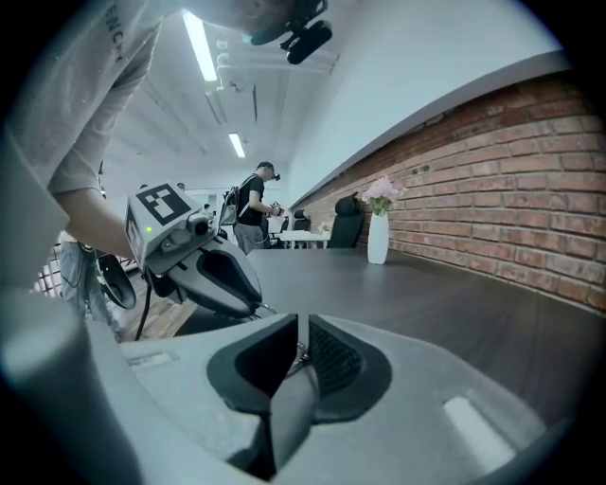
The point at <411, 293> is at a depth of 0.26m.
The point at <193, 145> has a depth from the camera of 3.26m.
From the look of it, the point at <290, 320> is 0.10m from the camera.
The point at <314, 217> is at a depth of 2.41m.
